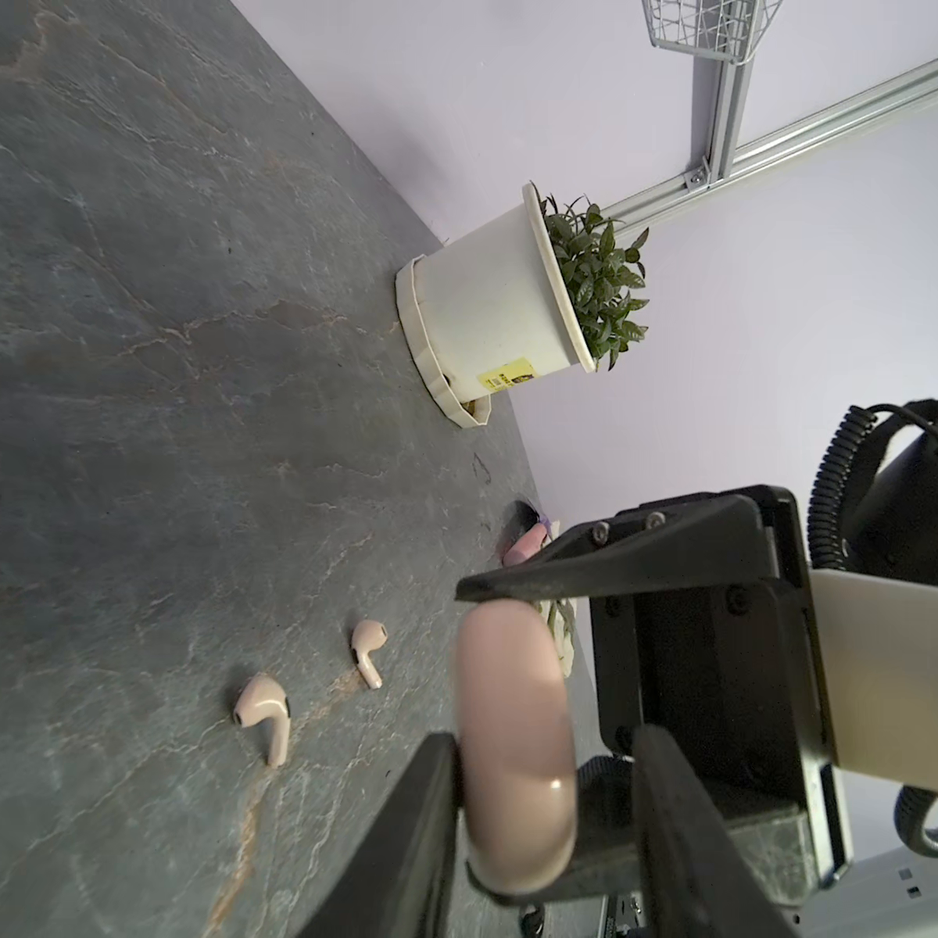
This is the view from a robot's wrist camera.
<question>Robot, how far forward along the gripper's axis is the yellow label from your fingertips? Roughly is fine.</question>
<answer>approx. 41 centimetres</answer>
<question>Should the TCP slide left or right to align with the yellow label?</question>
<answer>left</answer>
